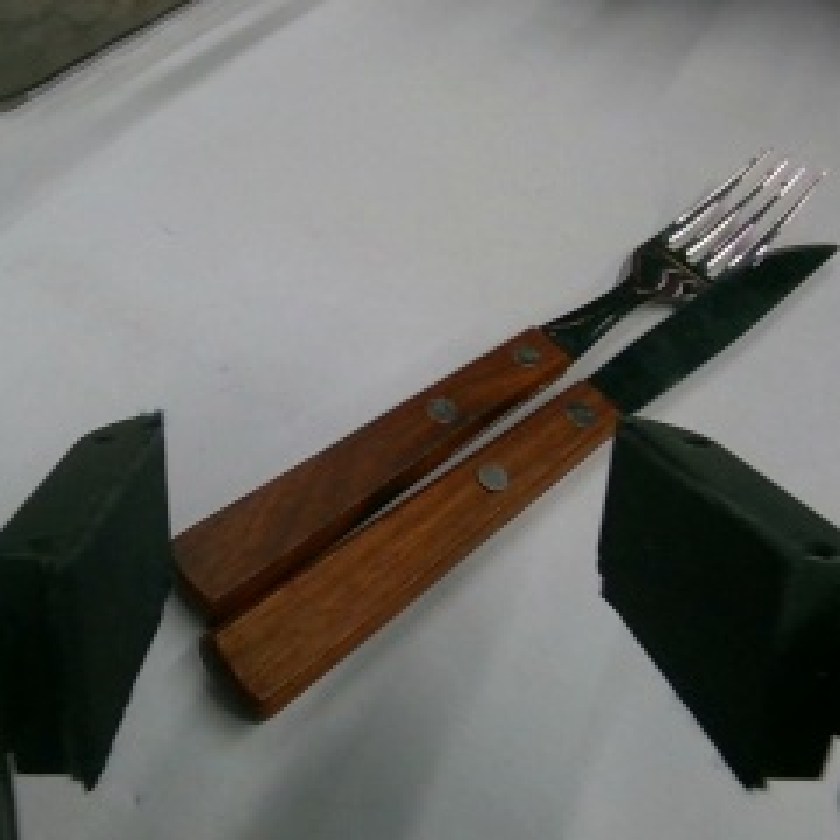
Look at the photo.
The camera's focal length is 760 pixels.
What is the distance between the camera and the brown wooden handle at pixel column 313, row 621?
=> It's 12.4 cm away.
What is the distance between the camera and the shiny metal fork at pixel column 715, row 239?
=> It's 21.7 cm away.
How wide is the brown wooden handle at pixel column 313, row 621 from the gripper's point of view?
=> About 1.5 cm across.
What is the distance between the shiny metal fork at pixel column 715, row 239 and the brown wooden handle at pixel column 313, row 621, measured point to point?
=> Estimated: 17.0 cm.
